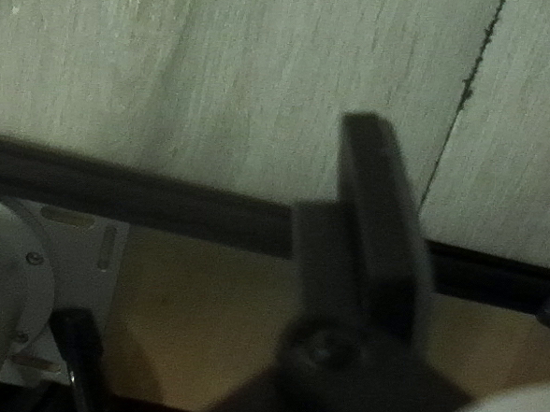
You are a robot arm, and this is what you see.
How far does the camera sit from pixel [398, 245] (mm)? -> 119 mm
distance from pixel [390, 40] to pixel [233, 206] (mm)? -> 120 mm
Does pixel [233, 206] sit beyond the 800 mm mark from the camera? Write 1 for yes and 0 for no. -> 0
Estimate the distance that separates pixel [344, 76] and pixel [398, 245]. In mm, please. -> 389 mm
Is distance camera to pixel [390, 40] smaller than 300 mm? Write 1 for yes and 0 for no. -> 0
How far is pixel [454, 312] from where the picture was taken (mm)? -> 575 mm
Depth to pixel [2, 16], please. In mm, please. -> 487 mm
